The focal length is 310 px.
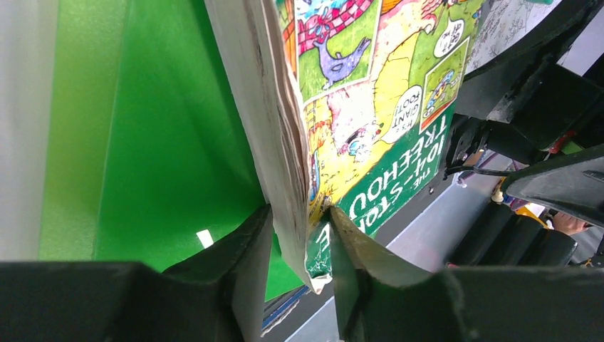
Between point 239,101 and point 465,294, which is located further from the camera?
point 239,101

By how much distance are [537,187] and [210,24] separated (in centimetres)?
16.4

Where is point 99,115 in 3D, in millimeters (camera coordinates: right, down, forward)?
(-55, -16, 82)

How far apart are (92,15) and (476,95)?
231 millimetres

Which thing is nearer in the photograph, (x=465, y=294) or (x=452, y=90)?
(x=465, y=294)

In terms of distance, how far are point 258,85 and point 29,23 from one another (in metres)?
0.05

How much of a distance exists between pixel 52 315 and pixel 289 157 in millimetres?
82

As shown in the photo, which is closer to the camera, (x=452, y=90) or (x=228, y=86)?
(x=228, y=86)

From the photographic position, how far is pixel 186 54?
8.8 centimetres

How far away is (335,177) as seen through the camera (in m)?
0.13

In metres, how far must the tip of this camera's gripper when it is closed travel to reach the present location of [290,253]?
0.02

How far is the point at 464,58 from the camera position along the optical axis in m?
0.15

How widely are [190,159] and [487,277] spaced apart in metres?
0.10

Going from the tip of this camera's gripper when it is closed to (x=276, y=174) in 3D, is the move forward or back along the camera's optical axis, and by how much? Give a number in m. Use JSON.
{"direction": "back", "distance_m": 0.029}

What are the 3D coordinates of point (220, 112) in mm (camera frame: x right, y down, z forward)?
(-29, -21, 106)

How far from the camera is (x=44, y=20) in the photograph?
0.219 feet

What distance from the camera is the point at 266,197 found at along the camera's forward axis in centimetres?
13.9

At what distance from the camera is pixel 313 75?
9.5cm

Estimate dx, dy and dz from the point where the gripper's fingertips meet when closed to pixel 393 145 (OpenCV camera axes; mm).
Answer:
(47, -33, 3)

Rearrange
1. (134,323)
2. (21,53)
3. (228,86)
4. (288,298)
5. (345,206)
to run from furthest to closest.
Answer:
(288,298) > (345,206) > (228,86) > (21,53) > (134,323)

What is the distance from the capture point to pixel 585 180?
5.77 inches

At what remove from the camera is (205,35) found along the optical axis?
3.52 inches

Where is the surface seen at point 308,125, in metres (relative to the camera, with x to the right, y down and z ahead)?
(0.002, -0.016, 0.104)

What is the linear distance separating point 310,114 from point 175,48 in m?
0.04

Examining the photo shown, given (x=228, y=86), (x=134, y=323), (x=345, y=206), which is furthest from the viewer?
(x=345, y=206)

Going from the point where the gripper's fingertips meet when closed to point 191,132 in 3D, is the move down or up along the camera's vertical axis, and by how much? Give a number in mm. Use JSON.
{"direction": "up", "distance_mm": 33}

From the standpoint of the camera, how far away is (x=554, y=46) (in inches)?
7.87
